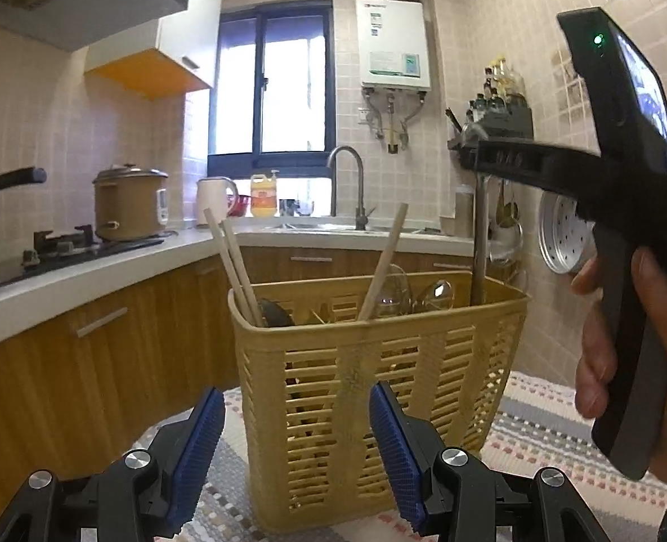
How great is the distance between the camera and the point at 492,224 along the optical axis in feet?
4.352

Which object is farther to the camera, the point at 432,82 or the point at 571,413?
the point at 432,82

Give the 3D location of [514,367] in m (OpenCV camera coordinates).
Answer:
(0.681, 0.338, 1.126)

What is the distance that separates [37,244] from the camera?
60.1 centimetres

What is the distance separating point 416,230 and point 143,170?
49.21 inches

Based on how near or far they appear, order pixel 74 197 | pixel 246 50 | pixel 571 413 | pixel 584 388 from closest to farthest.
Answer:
1. pixel 584 388
2. pixel 571 413
3. pixel 74 197
4. pixel 246 50

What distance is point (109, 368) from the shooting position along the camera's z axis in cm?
51.5

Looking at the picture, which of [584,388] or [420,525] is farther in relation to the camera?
[584,388]

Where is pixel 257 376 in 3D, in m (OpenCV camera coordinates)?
(-0.033, 0.046, 0.144)

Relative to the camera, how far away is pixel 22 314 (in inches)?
12.23

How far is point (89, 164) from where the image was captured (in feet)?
3.495

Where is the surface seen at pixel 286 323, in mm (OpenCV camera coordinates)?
(-26, 29, 191)

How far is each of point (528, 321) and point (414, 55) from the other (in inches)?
52.39

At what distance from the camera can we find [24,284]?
35.6 centimetres

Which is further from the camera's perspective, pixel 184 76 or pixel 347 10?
pixel 347 10

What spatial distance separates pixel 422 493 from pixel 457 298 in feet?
0.697

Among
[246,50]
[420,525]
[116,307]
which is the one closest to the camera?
[420,525]

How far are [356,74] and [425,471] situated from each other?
1912 mm

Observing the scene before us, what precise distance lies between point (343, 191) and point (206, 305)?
3.348 feet

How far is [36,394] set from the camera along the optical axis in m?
0.329

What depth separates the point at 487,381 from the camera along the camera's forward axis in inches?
8.08

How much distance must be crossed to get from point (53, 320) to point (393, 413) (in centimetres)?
50.7

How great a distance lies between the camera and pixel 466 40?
1.404m
